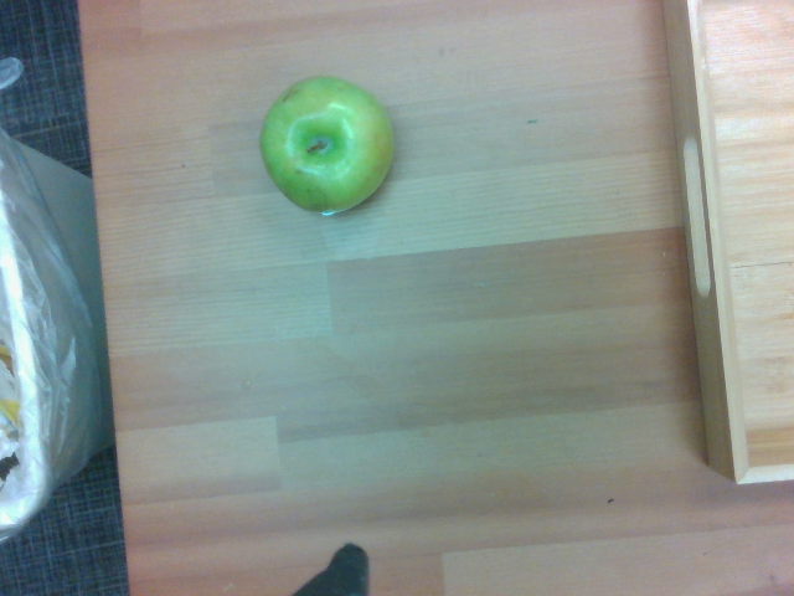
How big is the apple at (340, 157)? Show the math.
Physical size ~ 6.6 cm
Endpoints: (280, 97), (374, 191)
Size in pixels = sqrt((374 - 280)**2 + (191 - 97)**2) = 133 px
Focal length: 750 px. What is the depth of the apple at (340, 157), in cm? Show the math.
Distance = focal length * physical size / size in pixels = 750 * 6.6 / 133 = 37.2 cm
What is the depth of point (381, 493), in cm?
41.4
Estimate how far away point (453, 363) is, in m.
0.415
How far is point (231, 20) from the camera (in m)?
0.428
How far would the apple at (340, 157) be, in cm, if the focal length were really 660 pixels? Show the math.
Distance = focal length * physical size / size in pixels = 660 * 6.6 / 133 = 32.8 cm
